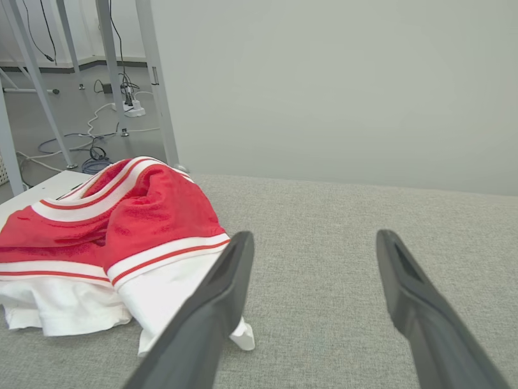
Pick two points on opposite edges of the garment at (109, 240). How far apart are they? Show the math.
Physical span ≈ 15.7 cm
Endpoints: (42, 331), (166, 165)
Span in the image = √((166 - 42)² + (331 - 165)²) = 207 px
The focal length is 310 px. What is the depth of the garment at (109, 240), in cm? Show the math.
Distance from the camera = focal length × physical span / span in the image = 310 × 15.7 / 207 = 23.5 cm
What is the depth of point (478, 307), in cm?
26.7
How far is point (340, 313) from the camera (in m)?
0.257
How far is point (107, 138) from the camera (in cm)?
149.9
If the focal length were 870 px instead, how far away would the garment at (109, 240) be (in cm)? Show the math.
Distance from the camera = focal length × physical span / span in the image = 870 × 15.7 / 207 = 66.0 cm
